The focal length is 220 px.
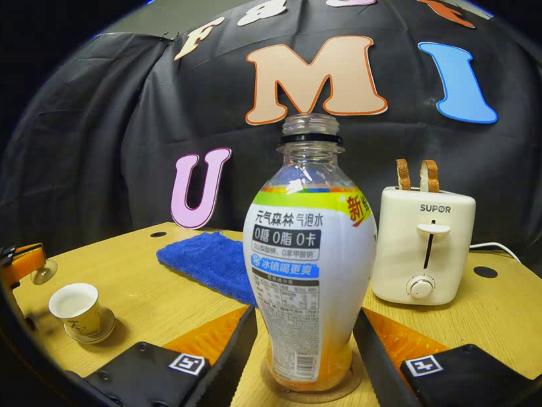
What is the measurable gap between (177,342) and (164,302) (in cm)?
23.8

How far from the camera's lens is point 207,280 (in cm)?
32.1

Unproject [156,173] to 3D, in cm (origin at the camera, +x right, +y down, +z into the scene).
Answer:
(-61.1, -18.8, 100.9)

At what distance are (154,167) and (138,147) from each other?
247 millimetres

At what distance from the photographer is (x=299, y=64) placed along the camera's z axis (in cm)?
53.7

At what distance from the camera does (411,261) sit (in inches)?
8.16

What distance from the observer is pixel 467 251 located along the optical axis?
0.561 ft

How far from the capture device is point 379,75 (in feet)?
1.468

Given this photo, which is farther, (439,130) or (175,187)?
(175,187)

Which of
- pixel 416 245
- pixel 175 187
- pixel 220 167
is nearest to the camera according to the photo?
pixel 416 245

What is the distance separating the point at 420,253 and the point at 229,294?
0.272 metres

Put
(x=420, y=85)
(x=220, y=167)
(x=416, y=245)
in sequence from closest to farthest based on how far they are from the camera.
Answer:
(x=416, y=245), (x=420, y=85), (x=220, y=167)

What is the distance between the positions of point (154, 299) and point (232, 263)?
0.520ft

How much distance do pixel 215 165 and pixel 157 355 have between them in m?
0.770

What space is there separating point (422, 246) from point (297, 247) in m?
0.208

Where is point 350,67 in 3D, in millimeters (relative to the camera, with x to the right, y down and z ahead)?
(202, -461, 471)

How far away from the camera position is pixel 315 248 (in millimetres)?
74

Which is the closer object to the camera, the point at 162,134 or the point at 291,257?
the point at 291,257

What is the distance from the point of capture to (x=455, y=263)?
175 mm

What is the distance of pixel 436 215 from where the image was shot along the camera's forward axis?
0.602ft

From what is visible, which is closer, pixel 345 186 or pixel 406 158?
pixel 345 186

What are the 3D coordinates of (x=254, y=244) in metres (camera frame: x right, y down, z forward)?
(-0.007, 0.019, 0.086)

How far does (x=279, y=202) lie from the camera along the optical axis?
83mm
